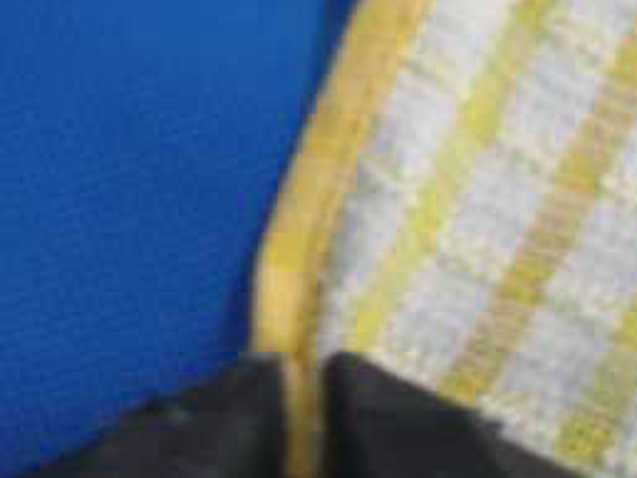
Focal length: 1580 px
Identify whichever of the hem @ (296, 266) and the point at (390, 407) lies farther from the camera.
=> hem @ (296, 266)
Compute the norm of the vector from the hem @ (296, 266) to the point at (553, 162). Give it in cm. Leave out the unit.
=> 3.2
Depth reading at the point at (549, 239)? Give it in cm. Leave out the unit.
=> 17.1
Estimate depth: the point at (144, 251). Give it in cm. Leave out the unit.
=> 15.7
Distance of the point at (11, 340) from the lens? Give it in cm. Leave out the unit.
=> 15.4
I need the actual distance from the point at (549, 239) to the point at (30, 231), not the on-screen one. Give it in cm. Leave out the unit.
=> 5.5
